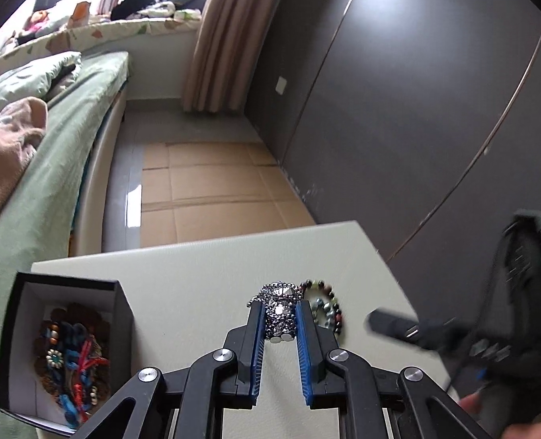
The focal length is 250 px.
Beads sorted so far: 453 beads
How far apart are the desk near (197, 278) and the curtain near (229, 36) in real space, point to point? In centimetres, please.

About 140.5 cm

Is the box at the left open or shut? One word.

Open

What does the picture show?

A black gripper reaches toward beaded jewellery on a white table, with an open box at the left, a bed behind it and a blurry dark device at the right.

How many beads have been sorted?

453 beads

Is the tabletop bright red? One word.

White

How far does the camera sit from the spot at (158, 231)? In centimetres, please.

About 78.2 cm

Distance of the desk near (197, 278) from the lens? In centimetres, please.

About 22.9 cm

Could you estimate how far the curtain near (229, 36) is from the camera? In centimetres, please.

About 108.7 cm

